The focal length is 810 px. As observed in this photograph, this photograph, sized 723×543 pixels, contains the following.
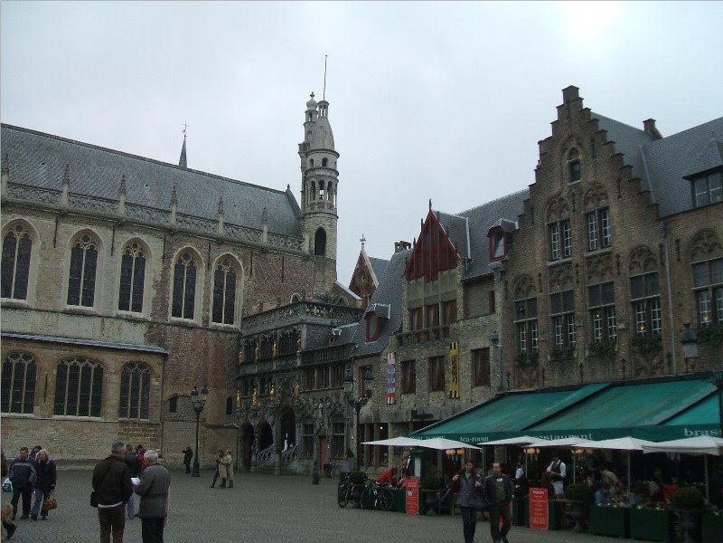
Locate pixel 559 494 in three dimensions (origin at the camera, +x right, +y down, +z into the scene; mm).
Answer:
(5070, 5694, 20672)

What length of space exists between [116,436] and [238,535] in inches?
1274

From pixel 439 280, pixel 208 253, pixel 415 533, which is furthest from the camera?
pixel 208 253

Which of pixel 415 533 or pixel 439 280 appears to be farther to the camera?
pixel 439 280

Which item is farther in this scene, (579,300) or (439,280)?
(439,280)

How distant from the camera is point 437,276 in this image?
35.0 m

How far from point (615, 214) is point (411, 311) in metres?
11.9

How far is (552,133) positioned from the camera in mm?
30016

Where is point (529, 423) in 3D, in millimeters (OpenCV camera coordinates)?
(4871, 4425, 23500)

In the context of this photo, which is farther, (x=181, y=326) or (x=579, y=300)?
(x=181, y=326)

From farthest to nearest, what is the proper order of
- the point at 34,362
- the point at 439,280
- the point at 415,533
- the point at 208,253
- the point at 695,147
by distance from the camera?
the point at 208,253
the point at 34,362
the point at 439,280
the point at 695,147
the point at 415,533

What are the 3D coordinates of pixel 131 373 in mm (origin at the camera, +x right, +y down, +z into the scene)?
(-13668, 6042, 48062)

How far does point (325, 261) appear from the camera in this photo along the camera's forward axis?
2301 inches

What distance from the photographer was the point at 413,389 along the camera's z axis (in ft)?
115

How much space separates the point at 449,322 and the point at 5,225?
26.7 meters

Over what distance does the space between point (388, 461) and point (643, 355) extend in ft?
48.2

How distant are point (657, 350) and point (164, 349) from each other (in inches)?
1288

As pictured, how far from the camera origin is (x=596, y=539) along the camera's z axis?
17.5 metres

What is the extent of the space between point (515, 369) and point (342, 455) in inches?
536

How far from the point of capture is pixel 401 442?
25500mm

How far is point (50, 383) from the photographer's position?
44.7 m

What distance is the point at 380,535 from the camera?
17.0 metres

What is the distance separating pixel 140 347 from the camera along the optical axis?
48.0 metres
